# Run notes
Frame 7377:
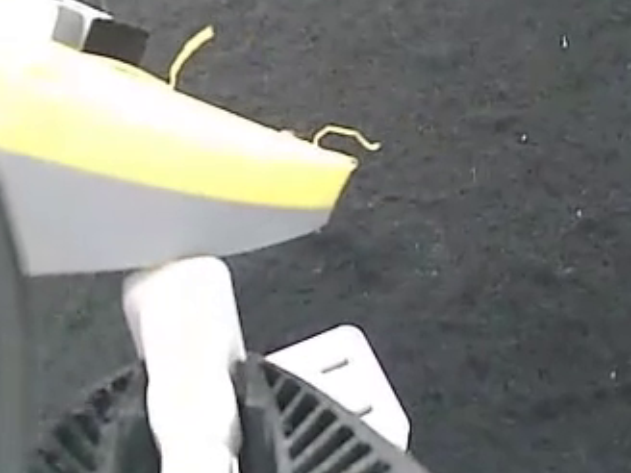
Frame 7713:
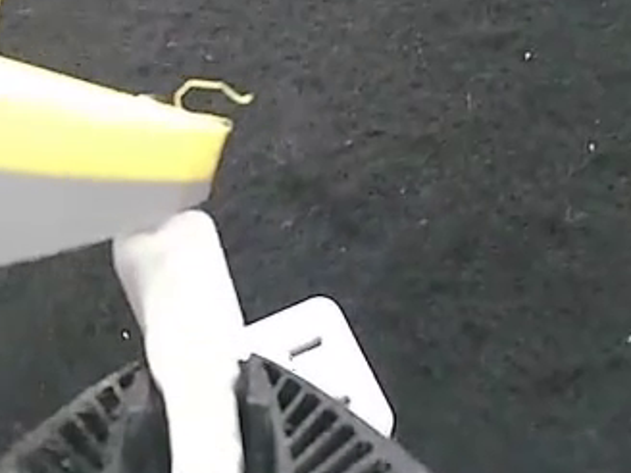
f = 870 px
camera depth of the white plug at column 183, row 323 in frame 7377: 11.8 centimeters
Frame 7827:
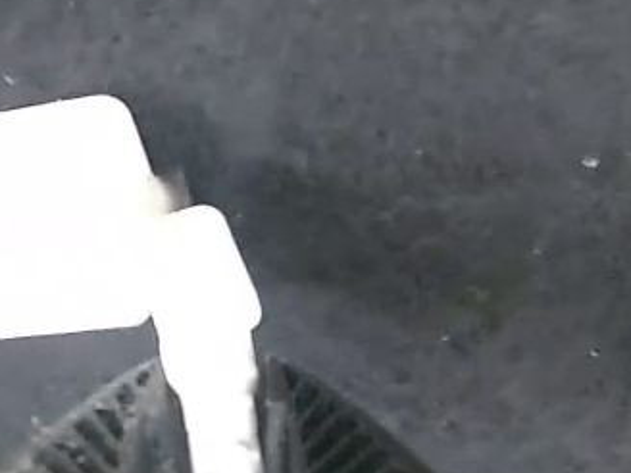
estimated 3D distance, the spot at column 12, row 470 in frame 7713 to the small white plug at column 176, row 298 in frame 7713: 3.4 centimeters
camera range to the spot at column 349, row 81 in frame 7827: 12.1 centimeters
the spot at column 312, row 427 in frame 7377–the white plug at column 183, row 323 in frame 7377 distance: 2.3 centimeters
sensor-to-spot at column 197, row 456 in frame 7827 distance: 11.9 centimeters
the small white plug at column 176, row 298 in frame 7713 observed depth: 12.1 centimeters
